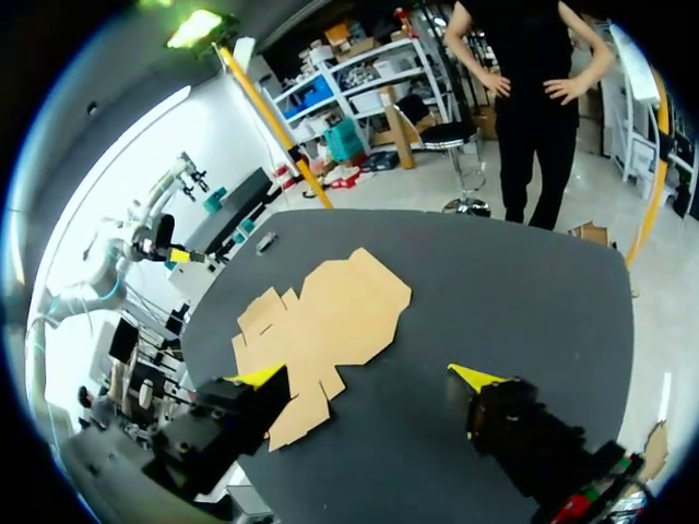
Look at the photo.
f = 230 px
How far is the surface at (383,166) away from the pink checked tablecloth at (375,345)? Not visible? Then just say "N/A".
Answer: N/A
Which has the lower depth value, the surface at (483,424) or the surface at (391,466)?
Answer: the surface at (483,424)
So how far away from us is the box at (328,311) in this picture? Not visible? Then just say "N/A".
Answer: 43.8cm
